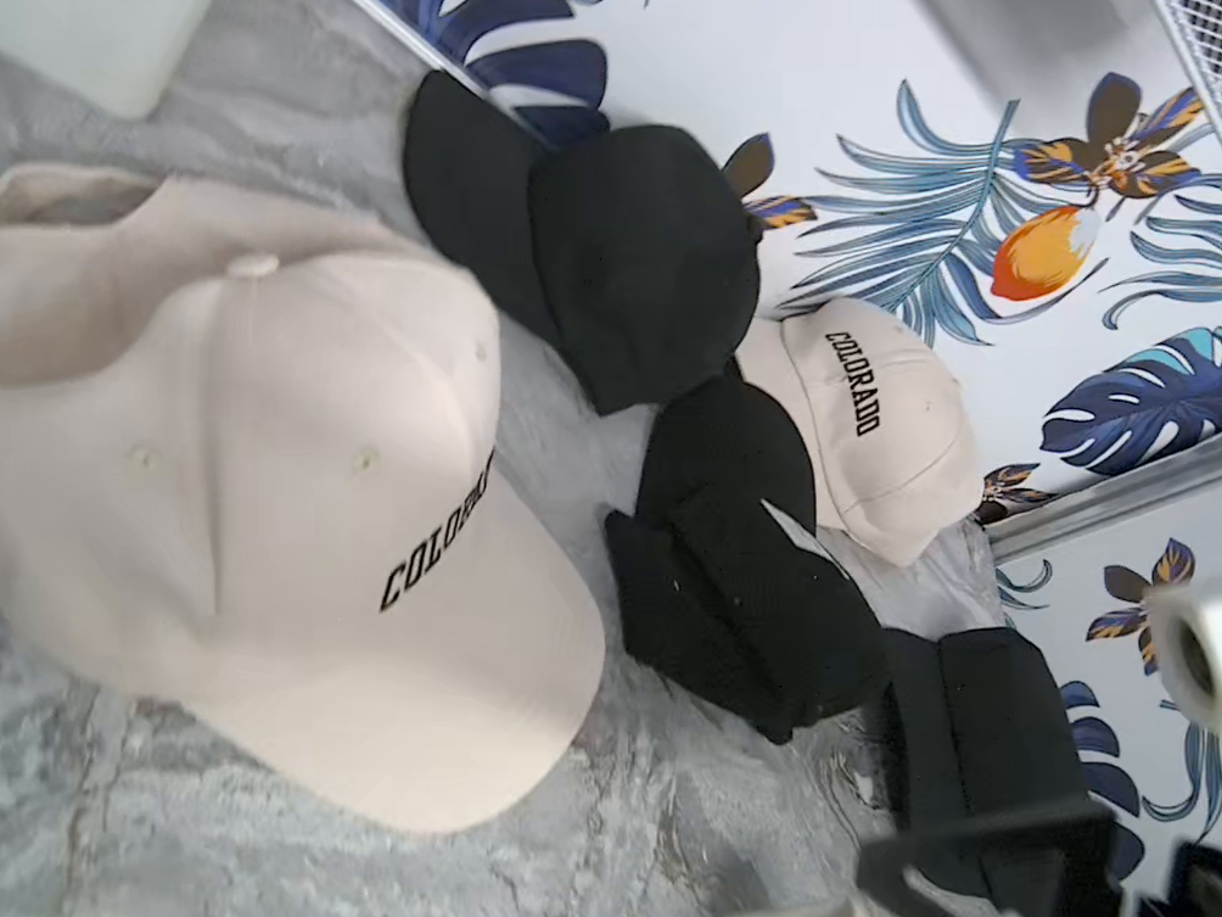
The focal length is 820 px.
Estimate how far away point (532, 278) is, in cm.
46.1
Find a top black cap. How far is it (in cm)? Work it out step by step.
Location: (605, 234)
Opposite edges: (450, 76), (728, 358)
Span in pixels = sqrt((728 - 450)**2 + (358 - 76)**2) = 396 px
Actual span ~ 22.8 cm
Distance from the camera = focal length * actual span / span in pixels = 820 * 22.8 / 396 = 47.2 cm
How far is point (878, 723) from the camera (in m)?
0.58
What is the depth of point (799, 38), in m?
0.51
